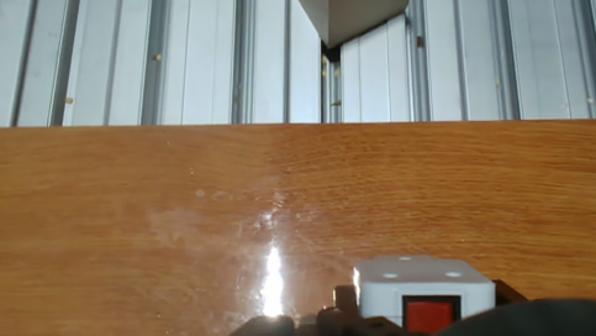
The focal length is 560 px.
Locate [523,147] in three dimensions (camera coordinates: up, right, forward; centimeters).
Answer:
(1.0, 11.1, 27.1)

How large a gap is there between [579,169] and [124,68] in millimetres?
234

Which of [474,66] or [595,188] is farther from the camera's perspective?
[474,66]

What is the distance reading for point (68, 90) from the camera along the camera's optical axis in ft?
0.963

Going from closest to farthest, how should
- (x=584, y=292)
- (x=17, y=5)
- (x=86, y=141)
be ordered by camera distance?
(x=584, y=292)
(x=86, y=141)
(x=17, y=5)

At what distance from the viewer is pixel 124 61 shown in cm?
29.6

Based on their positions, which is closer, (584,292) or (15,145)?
(584,292)

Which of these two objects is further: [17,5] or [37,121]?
[17,5]

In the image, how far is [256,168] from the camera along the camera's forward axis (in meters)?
0.273

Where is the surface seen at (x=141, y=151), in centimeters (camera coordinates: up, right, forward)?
(0.8, -7.7, 27.8)

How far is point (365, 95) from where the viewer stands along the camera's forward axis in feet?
0.935

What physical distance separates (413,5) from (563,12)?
80 mm

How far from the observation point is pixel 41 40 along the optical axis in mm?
302

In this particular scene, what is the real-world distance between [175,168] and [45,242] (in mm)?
68

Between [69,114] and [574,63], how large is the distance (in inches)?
10.29

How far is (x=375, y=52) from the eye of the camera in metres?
0.292

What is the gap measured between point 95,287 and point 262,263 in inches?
2.99

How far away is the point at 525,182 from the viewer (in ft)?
0.871

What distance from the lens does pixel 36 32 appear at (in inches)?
11.93

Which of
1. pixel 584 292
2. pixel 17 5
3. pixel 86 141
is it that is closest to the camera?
pixel 584 292

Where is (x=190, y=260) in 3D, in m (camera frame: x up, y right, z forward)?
(-0.043, -0.050, 0.261)

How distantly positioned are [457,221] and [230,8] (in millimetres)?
163

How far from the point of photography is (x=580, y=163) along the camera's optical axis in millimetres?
267
